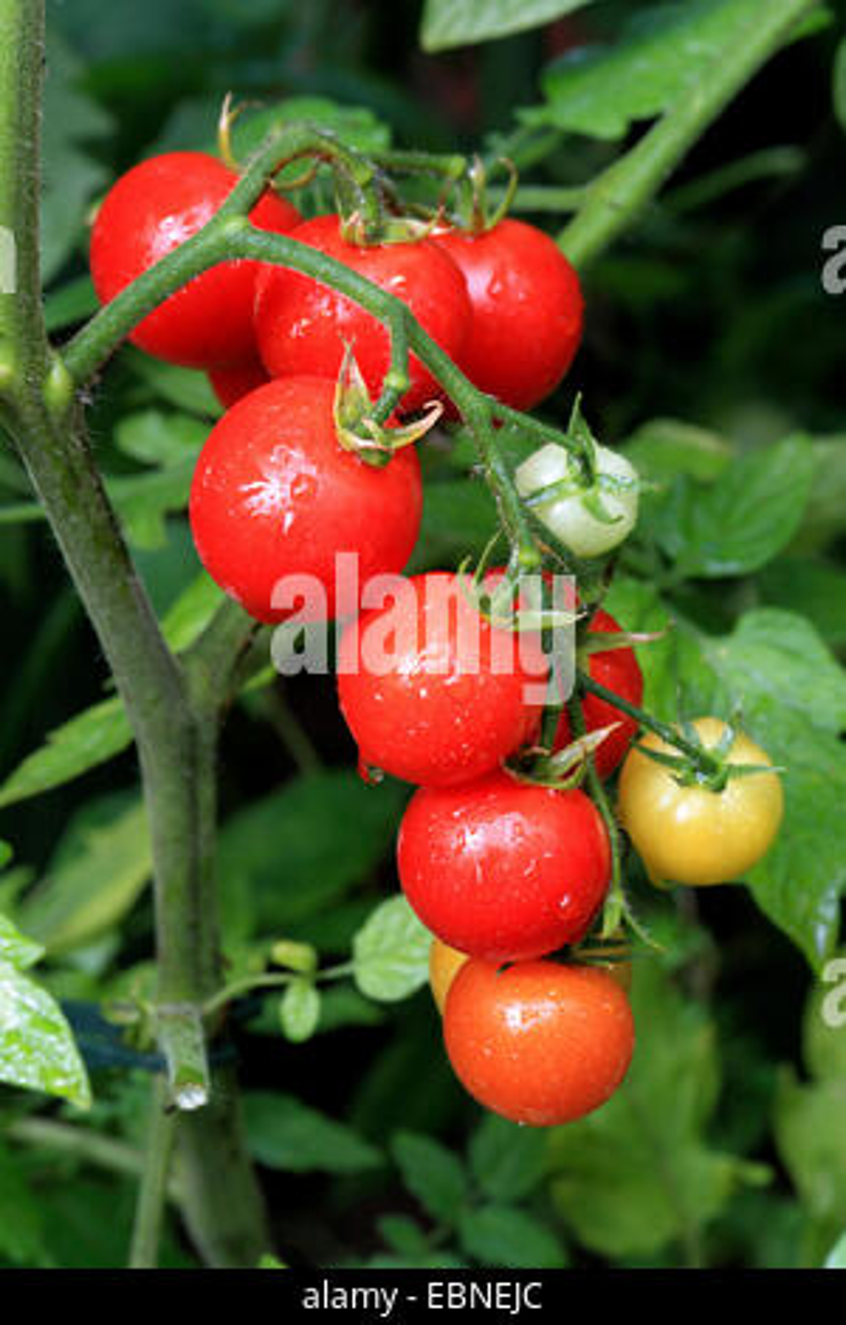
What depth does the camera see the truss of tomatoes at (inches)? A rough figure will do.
It's 13 inches away.
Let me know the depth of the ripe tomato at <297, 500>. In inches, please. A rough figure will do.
Estimated at 12 inches.
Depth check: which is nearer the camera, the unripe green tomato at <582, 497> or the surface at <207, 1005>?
It's the unripe green tomato at <582, 497>.
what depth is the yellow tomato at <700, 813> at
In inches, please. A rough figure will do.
Roughly 14 inches from the viewpoint.
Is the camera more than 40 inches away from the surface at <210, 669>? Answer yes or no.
no
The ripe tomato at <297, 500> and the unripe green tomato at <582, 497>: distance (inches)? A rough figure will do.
About 2 inches, straight-line.
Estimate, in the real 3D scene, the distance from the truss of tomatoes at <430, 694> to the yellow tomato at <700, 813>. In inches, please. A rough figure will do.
Straight line: 2 inches.
